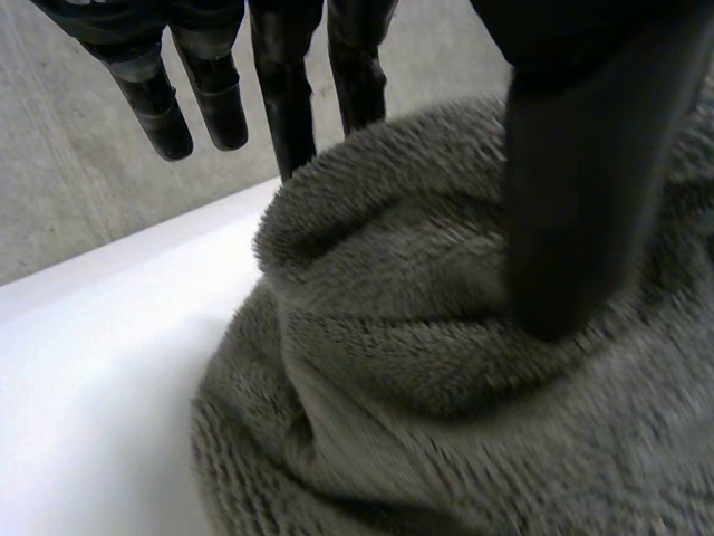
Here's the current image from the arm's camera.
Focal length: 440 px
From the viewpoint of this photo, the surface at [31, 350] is 11.2 in away.
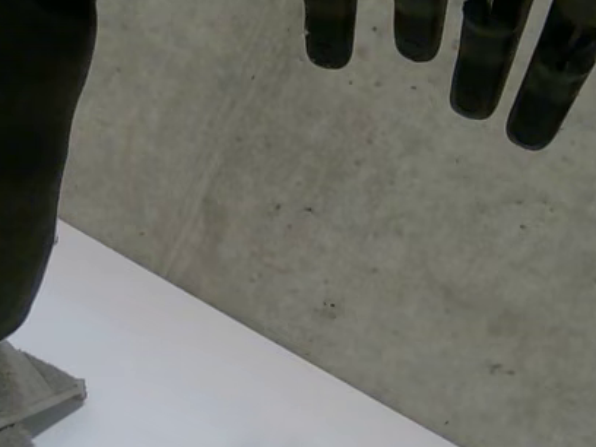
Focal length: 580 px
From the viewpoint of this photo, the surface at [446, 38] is 25.0 in away.
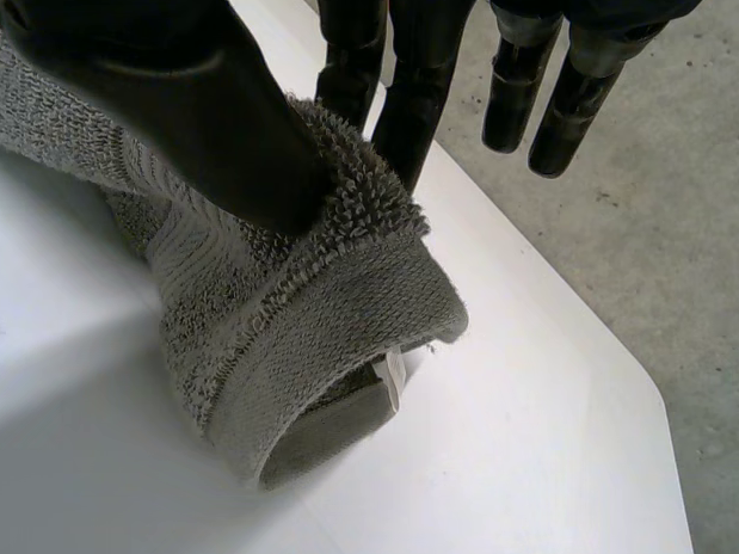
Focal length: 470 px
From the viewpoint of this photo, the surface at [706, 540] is 25.4 in away.
